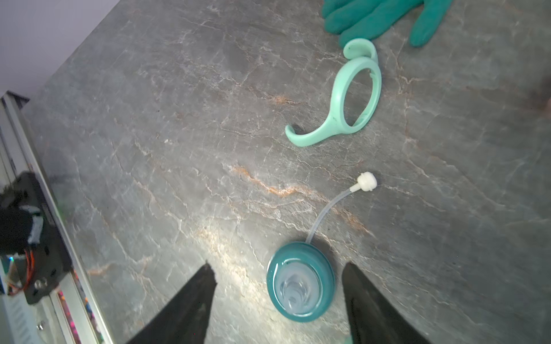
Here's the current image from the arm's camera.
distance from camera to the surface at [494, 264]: 6.7 inches
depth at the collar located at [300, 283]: 7.1 inches
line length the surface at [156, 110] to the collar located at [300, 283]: 11.9 inches
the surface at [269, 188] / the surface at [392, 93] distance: 6.9 inches
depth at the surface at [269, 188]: 9.1 inches
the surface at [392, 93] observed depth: 8.8 inches
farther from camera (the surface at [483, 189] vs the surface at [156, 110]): the surface at [156, 110]
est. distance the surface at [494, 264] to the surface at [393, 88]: 7.2 inches
